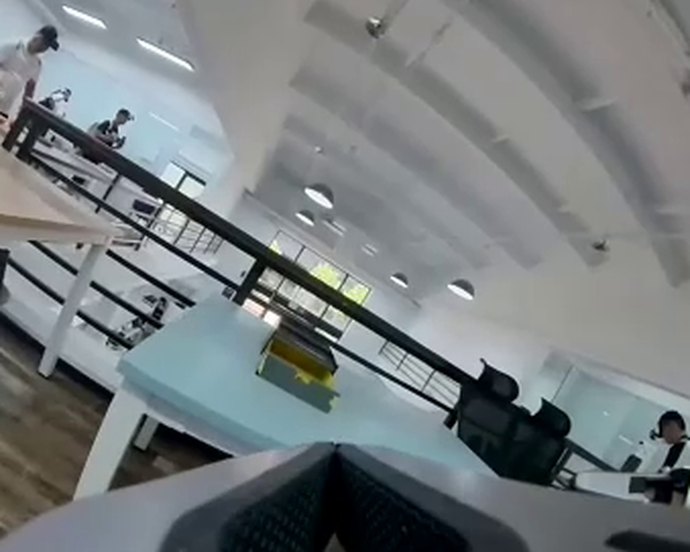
- Is it the case that the spot at pixel (401, 62) is closer to the camera than the spot at pixel (426, 159)? Return a boolean.
- true
- What's the length of the vector from the spot at pixel (389, 186) to the spot at pixel (426, 159)? Answer in cm. Say it as you would aloud.
- one hundred twenty-five centimetres
- Between the spot at pixel (86, 400) and the spot at pixel (461, 43), how much farther out is the latter? Answer in cm. Say it as you would aloud.
- one hundred sixty-three centimetres
- Tell me: the spot at pixel (373, 104) or the spot at pixel (389, 186), which is nearer the camera?
- the spot at pixel (373, 104)
- how far apart the spot at pixel (577, 300) and the spot at pixel (373, 104)
Answer in cm. Say it as you would aloud.
- four hundred sixty-four centimetres
- Where along the depth axis is the spot at pixel (577, 300), counting from the camera? Answer in cm. Say it as you would aloud.
- four hundred sixty-one centimetres
- How much is the distance from the spot at pixel (401, 62) to the spot at pixel (86, 400)? Answer in cm. Say it as you would aloud.
- four hundred thirty-seven centimetres
